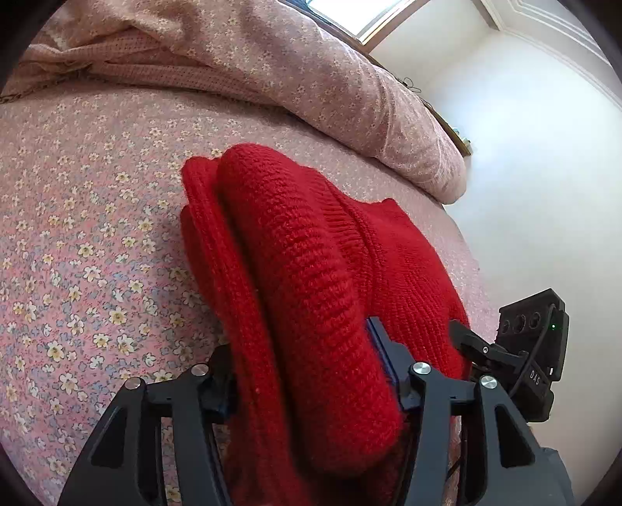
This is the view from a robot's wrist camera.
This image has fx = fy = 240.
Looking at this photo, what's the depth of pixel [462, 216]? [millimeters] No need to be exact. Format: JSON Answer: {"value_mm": 1536}
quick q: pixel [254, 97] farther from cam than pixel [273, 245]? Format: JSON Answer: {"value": true}
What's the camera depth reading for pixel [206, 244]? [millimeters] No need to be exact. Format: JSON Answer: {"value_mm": 81}
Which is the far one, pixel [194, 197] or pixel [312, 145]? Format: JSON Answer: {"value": "pixel [312, 145]"}
